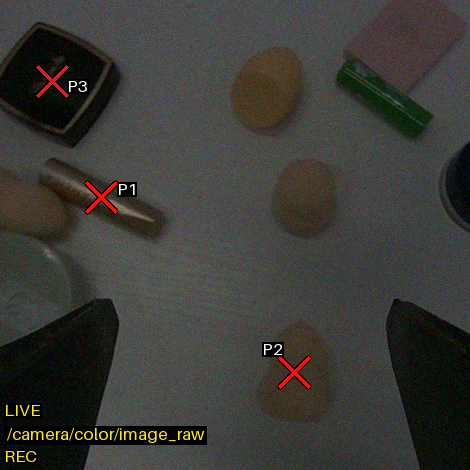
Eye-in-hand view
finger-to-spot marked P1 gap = 7.0 inches
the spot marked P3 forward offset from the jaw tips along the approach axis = 7.8 inches
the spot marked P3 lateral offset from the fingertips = Left 5.0 inches
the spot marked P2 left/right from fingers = Right 1.0 inches
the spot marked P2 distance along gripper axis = 1.5 inches
